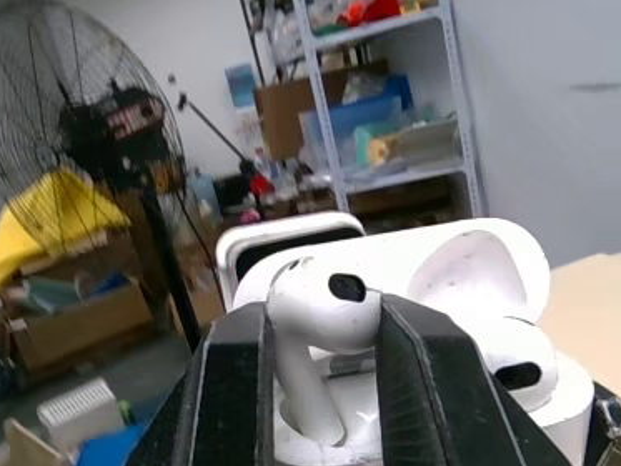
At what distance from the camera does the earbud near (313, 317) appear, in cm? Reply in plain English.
The estimated depth of the earbud near (313, 317) from the camera is 9.0 centimeters.
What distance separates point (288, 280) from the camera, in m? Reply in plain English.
The camera is separated from point (288, 280) by 0.094 meters.
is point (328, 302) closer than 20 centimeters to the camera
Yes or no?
yes
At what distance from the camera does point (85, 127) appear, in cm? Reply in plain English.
The camera is separated from point (85, 127) by 127.6 centimeters.
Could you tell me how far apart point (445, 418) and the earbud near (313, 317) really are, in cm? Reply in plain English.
In the real scene, point (445, 418) and the earbud near (313, 317) are separated by 2.9 centimeters, point to point.
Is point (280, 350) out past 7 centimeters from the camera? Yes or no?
yes
